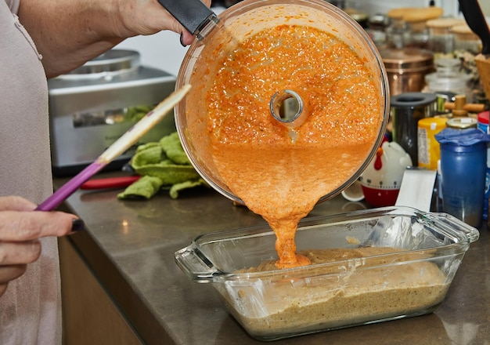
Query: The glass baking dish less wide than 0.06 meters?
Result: no
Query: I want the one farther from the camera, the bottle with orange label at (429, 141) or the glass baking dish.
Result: The bottle with orange label, it's more distant.
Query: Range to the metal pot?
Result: The depth is 1.86 meters.
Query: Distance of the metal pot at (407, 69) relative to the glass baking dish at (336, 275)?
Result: I'd say 0.71 meters.
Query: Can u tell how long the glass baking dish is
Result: I make the glass baking dish about 0.31 meters.
